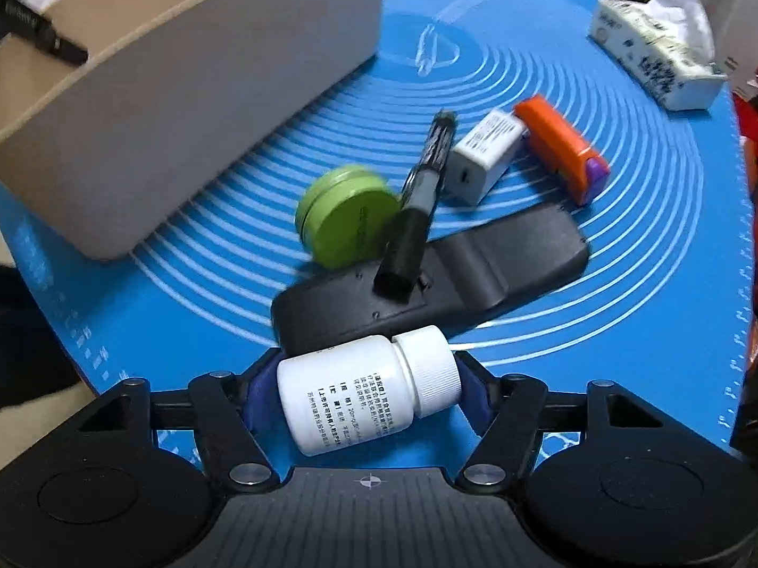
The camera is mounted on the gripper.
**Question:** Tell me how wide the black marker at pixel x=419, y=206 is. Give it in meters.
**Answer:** Roughly 0.016 meters.

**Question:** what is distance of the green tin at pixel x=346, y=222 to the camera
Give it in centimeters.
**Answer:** Depth: 17.2 centimeters.

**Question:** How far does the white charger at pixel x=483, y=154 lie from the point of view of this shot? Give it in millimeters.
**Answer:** It's roughly 193 millimeters from the lens.

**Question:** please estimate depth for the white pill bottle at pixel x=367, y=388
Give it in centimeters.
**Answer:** About 11.4 centimeters.

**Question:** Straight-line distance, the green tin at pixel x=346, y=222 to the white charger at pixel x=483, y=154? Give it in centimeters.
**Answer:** My estimate is 8.1 centimeters.

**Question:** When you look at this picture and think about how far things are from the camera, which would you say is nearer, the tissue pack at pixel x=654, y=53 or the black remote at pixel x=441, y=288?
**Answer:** The black remote, I think.

